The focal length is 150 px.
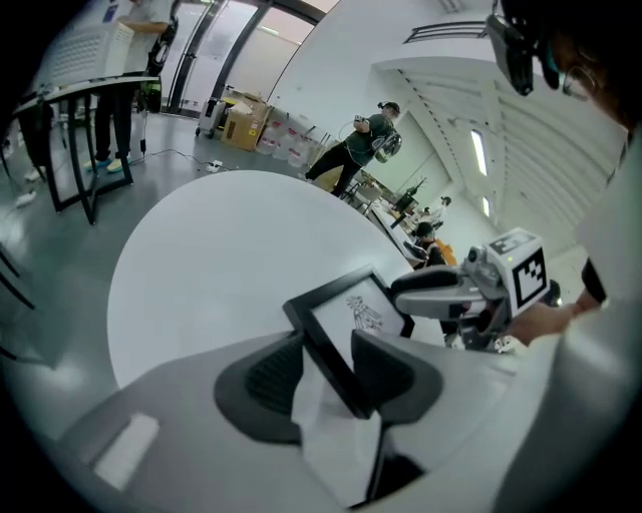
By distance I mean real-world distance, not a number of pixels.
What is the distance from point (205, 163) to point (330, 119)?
233.6cm

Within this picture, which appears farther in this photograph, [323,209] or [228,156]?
[228,156]

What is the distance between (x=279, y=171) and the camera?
6.177ft

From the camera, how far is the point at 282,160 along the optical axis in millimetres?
2239

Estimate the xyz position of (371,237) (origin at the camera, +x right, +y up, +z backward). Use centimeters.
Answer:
(10.6, 4.1, -33.8)

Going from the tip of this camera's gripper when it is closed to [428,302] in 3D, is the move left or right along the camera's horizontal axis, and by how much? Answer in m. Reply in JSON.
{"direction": "right", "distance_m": 0.103}

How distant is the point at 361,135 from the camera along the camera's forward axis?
1.500 m

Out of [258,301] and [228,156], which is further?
[228,156]

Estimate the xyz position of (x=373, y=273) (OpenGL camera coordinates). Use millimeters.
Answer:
(72, -26, -220)

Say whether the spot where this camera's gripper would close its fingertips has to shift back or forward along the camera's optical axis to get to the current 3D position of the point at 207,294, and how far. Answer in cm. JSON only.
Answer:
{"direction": "back", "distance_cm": 2.0}

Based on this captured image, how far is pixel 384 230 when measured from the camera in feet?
4.105

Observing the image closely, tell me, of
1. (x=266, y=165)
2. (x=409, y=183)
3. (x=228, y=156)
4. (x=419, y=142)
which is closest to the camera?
(x=228, y=156)

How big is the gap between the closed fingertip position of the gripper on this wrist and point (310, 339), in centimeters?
2.4

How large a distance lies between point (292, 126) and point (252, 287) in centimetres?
278.6

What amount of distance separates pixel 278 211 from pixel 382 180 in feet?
14.767

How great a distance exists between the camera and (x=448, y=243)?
15.444 ft

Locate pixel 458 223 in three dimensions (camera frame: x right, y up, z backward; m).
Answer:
(4.830, 1.163, -4.379)

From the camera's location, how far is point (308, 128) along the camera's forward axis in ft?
6.616

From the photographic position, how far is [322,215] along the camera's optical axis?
0.863ft

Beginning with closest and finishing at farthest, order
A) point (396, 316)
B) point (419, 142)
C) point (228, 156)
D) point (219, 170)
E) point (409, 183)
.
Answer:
point (396, 316) < point (219, 170) < point (228, 156) < point (419, 142) < point (409, 183)

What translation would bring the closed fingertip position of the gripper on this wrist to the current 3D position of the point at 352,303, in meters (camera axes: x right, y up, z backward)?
(0.023, -0.001, -0.057)

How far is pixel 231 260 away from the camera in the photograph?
116 millimetres

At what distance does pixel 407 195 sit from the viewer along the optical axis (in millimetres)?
3980

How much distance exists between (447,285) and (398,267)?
16.6 cm

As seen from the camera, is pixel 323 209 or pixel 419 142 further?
pixel 419 142

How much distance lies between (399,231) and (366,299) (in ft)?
4.401

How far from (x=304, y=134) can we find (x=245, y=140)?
92.6 cm
